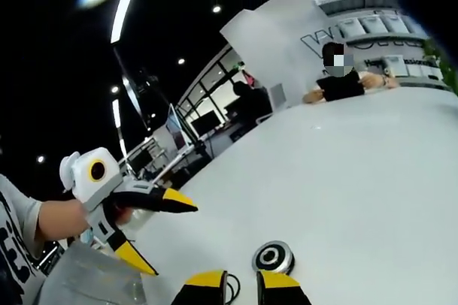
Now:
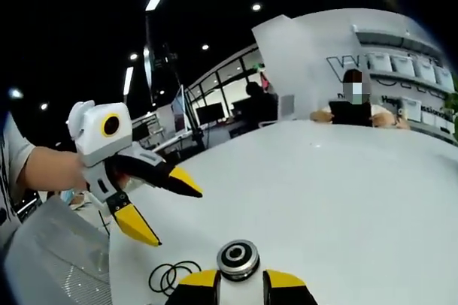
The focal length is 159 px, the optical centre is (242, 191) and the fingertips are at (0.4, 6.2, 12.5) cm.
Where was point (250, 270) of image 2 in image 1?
[286, 269]
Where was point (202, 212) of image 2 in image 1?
[215, 224]
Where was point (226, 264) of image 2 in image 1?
[262, 268]
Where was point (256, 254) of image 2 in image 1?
[289, 253]
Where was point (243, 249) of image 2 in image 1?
[276, 251]
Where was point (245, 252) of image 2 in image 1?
[279, 253]
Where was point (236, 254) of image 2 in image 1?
[270, 257]
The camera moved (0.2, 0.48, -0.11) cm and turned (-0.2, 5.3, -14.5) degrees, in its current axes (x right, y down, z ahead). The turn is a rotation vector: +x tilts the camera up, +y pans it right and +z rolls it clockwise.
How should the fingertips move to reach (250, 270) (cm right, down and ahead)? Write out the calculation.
Same point in image 1: (286, 269)
Lens distortion: too large to triangulate
Depth ≈ 13.7 cm
Right of the camera ≈ 0.7 cm
Down from the camera ≈ 7.5 cm
Offset = (right, down, depth) − fingertips = (0.7, 7.5, 13.7) − (0.4, 6.2, 12.5) = (0.3, 1.3, 1.2) cm
Between the fingers? maybe
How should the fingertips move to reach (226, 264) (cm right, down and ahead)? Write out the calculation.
Same point in image 1: (262, 268)
Lens distortion: small
Without the rotation = (262, 268) rotated by (0.2, -5.3, 14.5) degrees = (228, 268)
Disparity in y = 268 − 264 = 4 px, too small to triangulate
Depth ≈ 14.1 cm
Right of the camera ≈ -1.5 cm
Down from the camera ≈ 7.1 cm
Offset = (right, down, depth) − fingertips = (-1.5, 7.1, 14.1) − (0.4, 6.2, 12.5) = (-1.9, 0.9, 1.6) cm
Between the fingers? no
